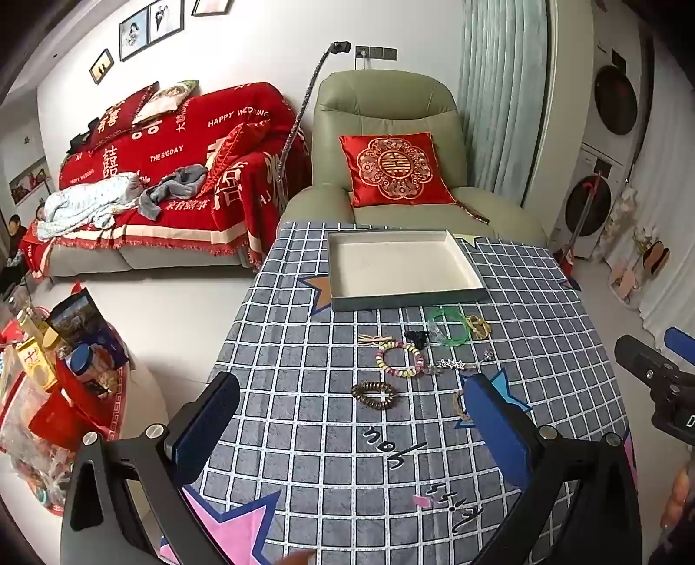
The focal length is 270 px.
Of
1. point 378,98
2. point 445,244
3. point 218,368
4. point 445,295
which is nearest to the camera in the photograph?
point 218,368

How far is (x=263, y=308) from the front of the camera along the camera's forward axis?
47.0 centimetres

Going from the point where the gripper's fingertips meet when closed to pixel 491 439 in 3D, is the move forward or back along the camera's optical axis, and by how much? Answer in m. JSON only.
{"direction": "back", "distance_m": 0.052}

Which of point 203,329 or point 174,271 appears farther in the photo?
point 174,271

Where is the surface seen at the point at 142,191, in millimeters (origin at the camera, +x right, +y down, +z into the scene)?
(-1331, -673, 1229)

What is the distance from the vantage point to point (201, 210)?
99.7cm

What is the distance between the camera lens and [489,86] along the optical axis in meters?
1.041

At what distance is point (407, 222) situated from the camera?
0.882 metres

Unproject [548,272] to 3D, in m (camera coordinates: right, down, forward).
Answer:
(0.517, -0.065, 0.558)

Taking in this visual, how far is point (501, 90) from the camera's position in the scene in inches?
37.75

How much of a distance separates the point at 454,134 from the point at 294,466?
4.746ft

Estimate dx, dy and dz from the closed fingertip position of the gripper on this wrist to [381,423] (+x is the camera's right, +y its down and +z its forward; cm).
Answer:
(4.1, 13.3, 19.5)

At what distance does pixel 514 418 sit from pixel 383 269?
18.90 inches

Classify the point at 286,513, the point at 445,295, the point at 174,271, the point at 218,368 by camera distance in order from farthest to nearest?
the point at 174,271 → the point at 445,295 → the point at 218,368 → the point at 286,513

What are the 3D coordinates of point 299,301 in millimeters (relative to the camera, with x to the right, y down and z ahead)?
(-93, 8, 485)

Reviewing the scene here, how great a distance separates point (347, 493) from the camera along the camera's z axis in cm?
25.8

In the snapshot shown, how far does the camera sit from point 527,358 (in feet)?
1.268

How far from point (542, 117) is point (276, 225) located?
4.643 ft

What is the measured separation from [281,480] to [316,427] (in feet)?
0.285

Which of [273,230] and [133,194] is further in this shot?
[133,194]

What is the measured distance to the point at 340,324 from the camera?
1.467 ft

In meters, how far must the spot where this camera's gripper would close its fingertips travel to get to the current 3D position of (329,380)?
0.259

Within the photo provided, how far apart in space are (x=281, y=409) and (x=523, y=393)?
0.369 m

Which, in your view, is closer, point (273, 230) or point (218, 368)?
point (218, 368)

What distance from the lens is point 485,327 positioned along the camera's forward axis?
0.437 meters

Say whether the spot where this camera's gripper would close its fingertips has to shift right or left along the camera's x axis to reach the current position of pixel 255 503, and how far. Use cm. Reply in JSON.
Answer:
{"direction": "left", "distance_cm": 11.6}

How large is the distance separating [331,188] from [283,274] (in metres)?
0.642
